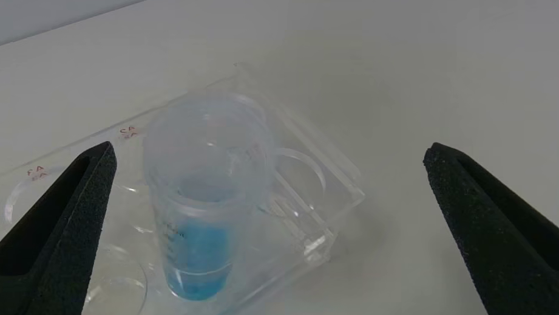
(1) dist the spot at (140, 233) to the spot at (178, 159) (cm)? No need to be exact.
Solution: ~5 cm
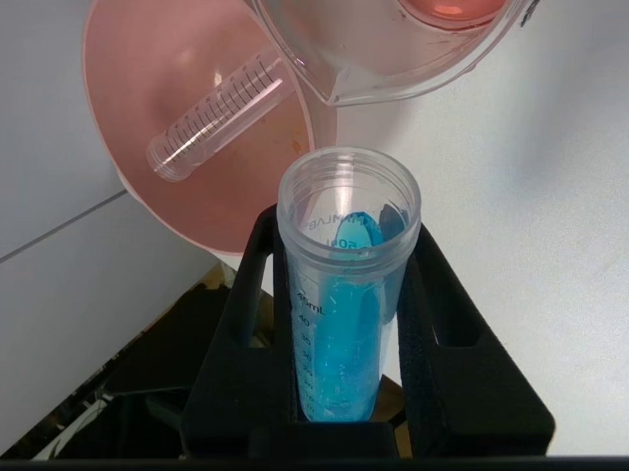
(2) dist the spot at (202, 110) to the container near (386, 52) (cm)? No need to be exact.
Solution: ~10 cm
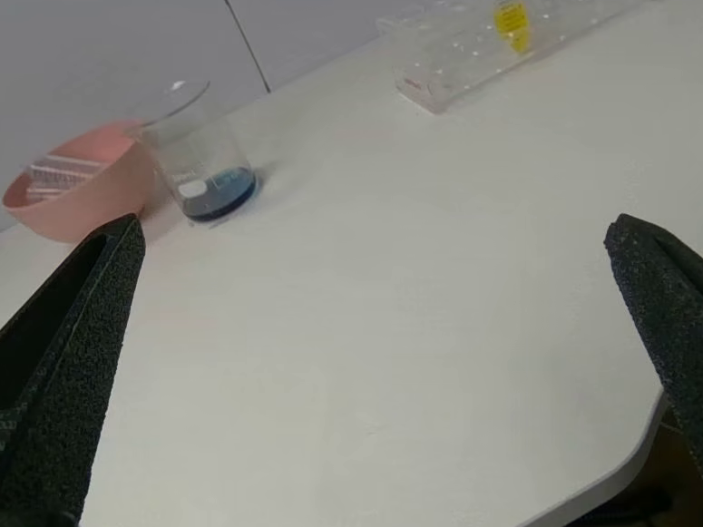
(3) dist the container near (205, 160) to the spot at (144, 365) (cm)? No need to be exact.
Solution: ~18 cm
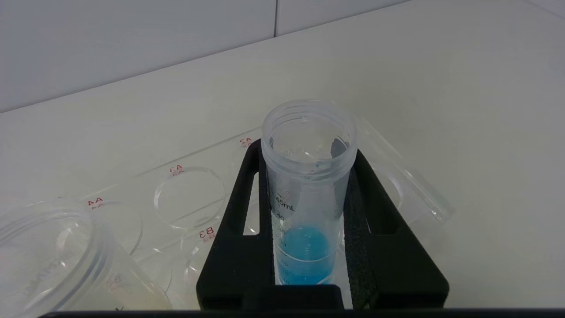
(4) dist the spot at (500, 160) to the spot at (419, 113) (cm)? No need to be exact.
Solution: ~8 cm
